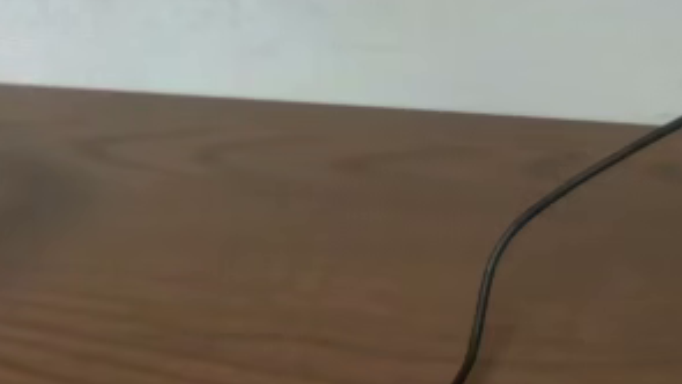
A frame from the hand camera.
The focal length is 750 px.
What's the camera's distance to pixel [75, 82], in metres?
0.683
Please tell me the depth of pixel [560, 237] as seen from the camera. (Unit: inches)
17.3
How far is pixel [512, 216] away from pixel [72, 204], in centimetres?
27.9
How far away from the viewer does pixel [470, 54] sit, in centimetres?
59.4
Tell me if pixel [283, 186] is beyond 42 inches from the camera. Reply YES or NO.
NO
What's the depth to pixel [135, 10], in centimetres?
63.6
